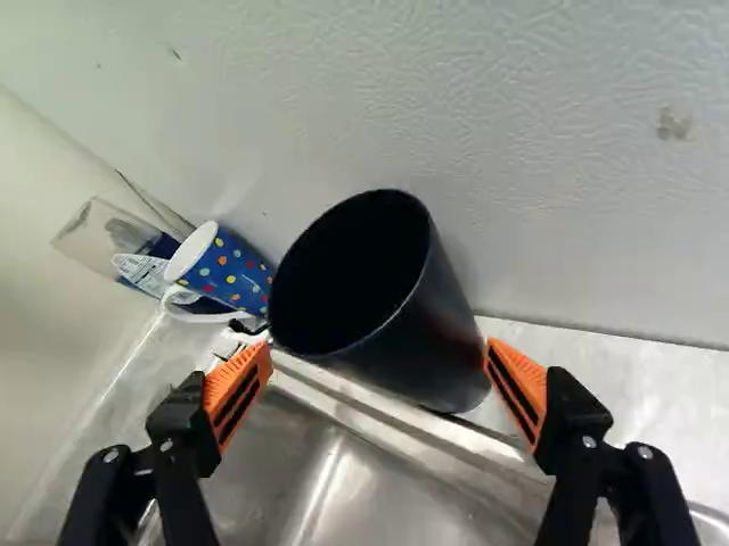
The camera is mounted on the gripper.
real distance the black cup at 439,340 to the desk at 615,369: 15 centimeters
depth at the sink at 376,490: 40 centimeters
the desk at 615,369 rearward offset from the black cup at 439,340: 6 centimeters
